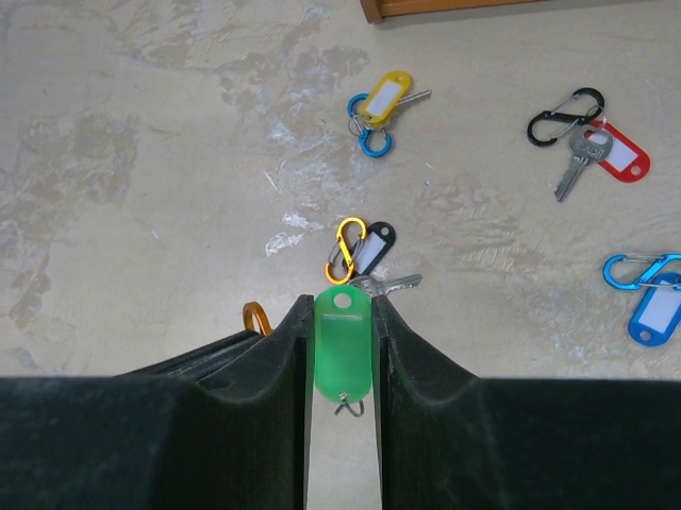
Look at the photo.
**For this image, determine the depth of the spot at pixel 253,179. Use cm. Roughly is fine.**
Depth: 34cm.

**is the spot at pixel 500,248 nearer to camera compared to the spot at pixel 28,121
Yes or no?**
Yes.

**Quick check: how far is the spot at pixel 602,106 from the spot at pixel 253,179 (cm)? Roughly is fine.**
They're about 25cm apart.

**Which object has the greater depth, the spot at pixel 602,106 or the spot at pixel 265,235?**
The spot at pixel 265,235 is farther.

**depth from camera for the spot at pixel 112,157
Use cm. Roughly is fine.**
Depth: 37cm.

